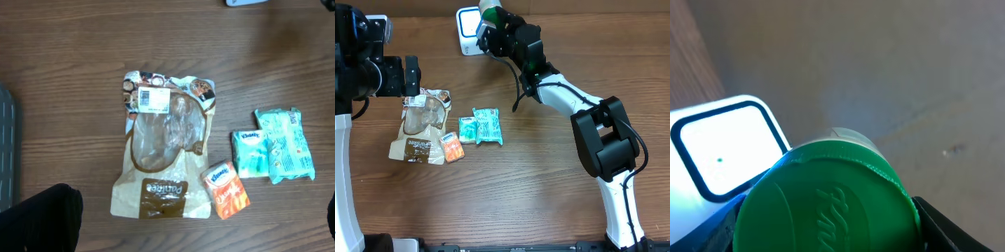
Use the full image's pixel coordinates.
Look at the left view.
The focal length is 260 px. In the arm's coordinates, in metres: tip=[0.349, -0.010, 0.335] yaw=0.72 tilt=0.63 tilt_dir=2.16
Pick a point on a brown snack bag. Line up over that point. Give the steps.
Brown snack bag: at (163, 155)
Where the gripper would land: (184, 162)
Error right in the picture ≈ -0.033 m
Error up in the picture ≈ 0.011 m
Picture right, in the arm's axes = (cos(yaw), sin(yaw)) = (cos(0.72), sin(0.72)) = (0.752, 0.659)
Picture up, in the arm's axes = (-sin(yaw), cos(yaw)) = (-0.659, 0.752)
Move = error right × picture right + error up × picture up = -0.033 × (0.752, 0.659) + 0.011 × (-0.659, 0.752) = (-0.032, -0.013) m
Target = tip + move = (0.349, -0.010) + (-0.032, -0.013) = (0.317, -0.023) m
Length of the move = √((-0.032)² + (-0.013)²) = 0.035 m
Lined up to begin with (within 0.02 m)? 0.035 ≥ 0.02, so no
